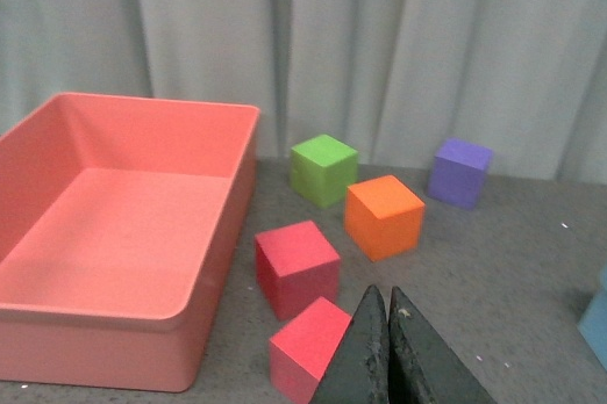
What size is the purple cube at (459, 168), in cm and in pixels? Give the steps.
True span ≈ 8.0 cm
Edge pixels: (449, 202), (468, 142)
Apparent span = √((468 − 449)² + (202 − 142)²) = 63 px
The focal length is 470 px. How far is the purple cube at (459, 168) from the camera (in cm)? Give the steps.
Distance = focal length × true span ÷ apparent span = 470 × 8.0 ÷ 63 = 59.7 cm
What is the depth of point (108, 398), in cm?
35.5
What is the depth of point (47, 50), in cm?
60.9
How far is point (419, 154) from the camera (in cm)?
65.1
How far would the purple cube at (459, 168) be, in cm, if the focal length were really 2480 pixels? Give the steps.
Distance = focal length × true span ÷ apparent span = 2480 × 8.0 ÷ 63 = 314.9 cm
